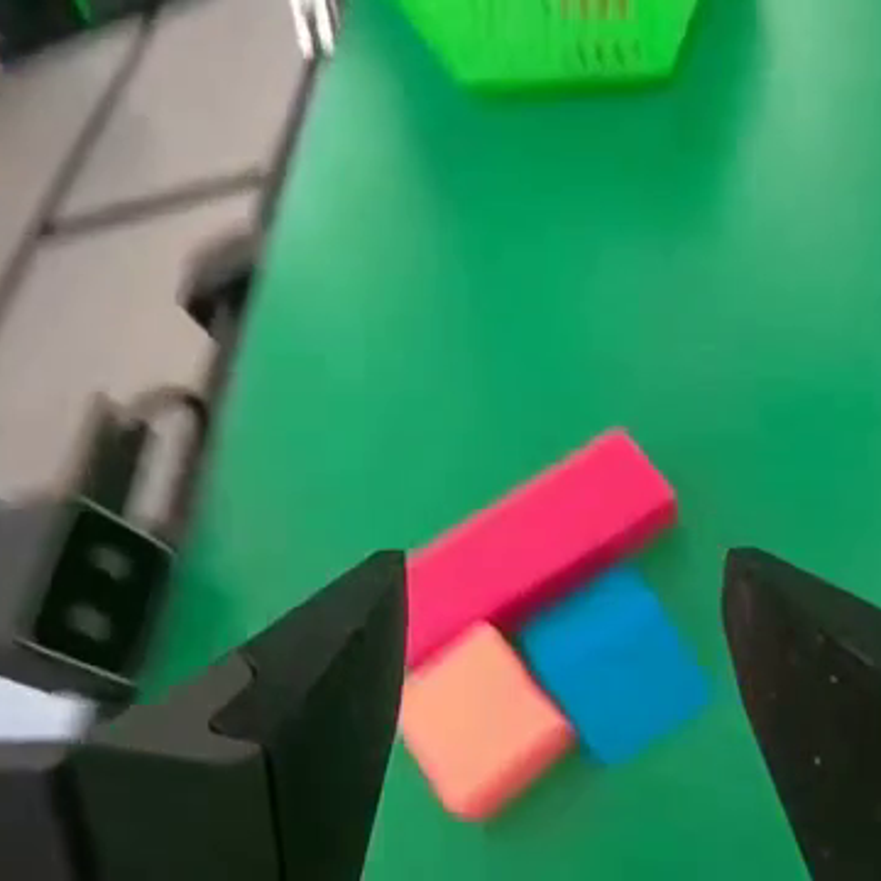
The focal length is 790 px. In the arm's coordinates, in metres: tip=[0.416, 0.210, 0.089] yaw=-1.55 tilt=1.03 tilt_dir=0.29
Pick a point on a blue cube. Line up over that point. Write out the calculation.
Blue cube: pixel (613, 661)
Spot straight below the gripper: (688, 736)
Gap right in the picture ≈ -0.011 m
Gap up in the picture ≈ 0.012 m
Picture right, in the arm's axes = (cos(yaw), sin(yaw)) = (cos(-1.55), sin(-1.55)) = (0.021, -1.000)
Picture up, in the arm's axes = (-sin(yaw), cos(yaw)) = (1.000, 0.021)
Move = gap right × picture right + gap up × picture up = -0.011 × (0.021, -1.000) + 0.012 × (1.000, 0.021) = (0.012, 0.011) m
Target = tip + move = (0.416, 0.210) + (0.012, 0.011) = (0.428, 0.221) m
Length of the move = √(0.012² + 0.011²) = 0.016 m
Lined up before the move (within 0.02 m)? 0.016 < 0.02, so yes
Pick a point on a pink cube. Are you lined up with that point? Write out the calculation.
Pink cube: pixel (483, 718)
Spot straight below the gripper: (688, 736)
Gap right in the picture ≈ -0.040 m
Gap up in the picture ≈ 0.003 m
Picture right, in the arm's axes = (cos(yaw), sin(yaw)) = (cos(-1.55), sin(-1.55)) = (0.021, -1.000)
Picture up, in the arm's axes = (-sin(yaw), cos(yaw)) = (1.000, 0.021)
Move = gap right × picture right + gap up × picture up = -0.040 × (0.021, -1.000) + 0.003 × (1.000, 0.021) = (0.002, 0.040) m
Target = tip + move = (0.416, 0.210) + (0.002, 0.040) = (0.418, 0.250) m
Length of the move = √(0.002² + 0.040²) = 0.040 m
Lined up (within 0.02 m)? 0.040 ≥ 0.02, so no
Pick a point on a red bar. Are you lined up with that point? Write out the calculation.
Red bar: pixel (534, 544)
Spot straight below the gripper: (688, 736)
Gap right in the picture ≈ -0.026 m
Gap up in the picture ≈ 0.043 m
Picture right, in the arm's axes = (cos(yaw), sin(yaw)) = (cos(-1.55), sin(-1.55)) = (0.021, -1.000)
Picture up, in the arm's axes = (-sin(yaw), cos(yaw)) = (1.000, 0.021)
Move = gap right × picture right + gap up × picture up = -0.026 × (0.021, -1.000) + 0.043 × (1.000, 0.021) = (0.042, 0.027) m
Target = tip + move = (0.416, 0.210) + (0.042, 0.027) = (0.458, 0.237) m
Length of the move = √(0.042² + 0.027²) = 0.050 m
Lined up (within 0.02 m)? 0.050 ≥ 0.02, so no
